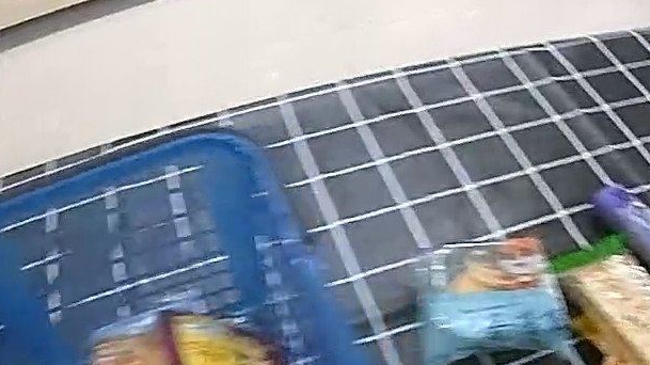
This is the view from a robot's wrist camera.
Prompt: Suppose someone mistakenly exchanged the positions of the light blue packet seen at x=485, y=303 and the purple tube. Would the light blue packet seen at x=485, y=303 end up on the right or left of the purple tube from this camera's view?
Response: right

Prompt: If I want a cropped picture showing the light blue packet seen at x=485, y=303 without the purple tube, should I cut from the right or left side?
Response: right

Prompt: Would it be wrong to say the part of the blue plastic basket seen at x=106, y=170 is in the right half of the picture?
Response: yes

